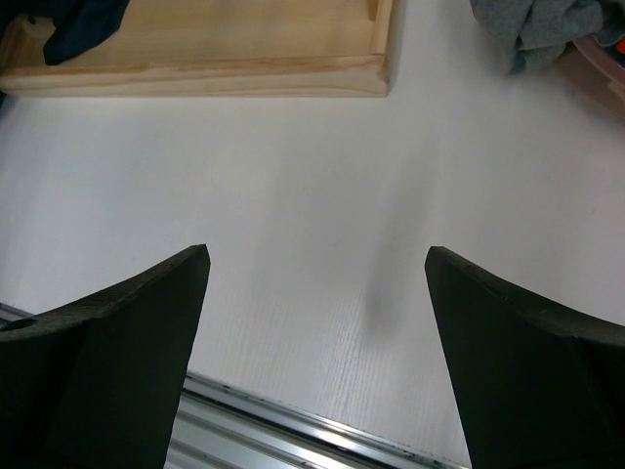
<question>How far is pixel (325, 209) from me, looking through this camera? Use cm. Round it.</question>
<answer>37</answer>
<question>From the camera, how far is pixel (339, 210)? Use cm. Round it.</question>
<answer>37</answer>
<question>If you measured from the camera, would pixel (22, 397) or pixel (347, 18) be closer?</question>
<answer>pixel (22, 397)</answer>
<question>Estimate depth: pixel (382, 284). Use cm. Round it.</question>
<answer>34</answer>
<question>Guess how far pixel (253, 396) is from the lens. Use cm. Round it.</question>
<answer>34</answer>
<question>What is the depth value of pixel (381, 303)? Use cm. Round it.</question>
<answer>33</answer>
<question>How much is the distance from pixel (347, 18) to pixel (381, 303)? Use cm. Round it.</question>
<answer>31</answer>
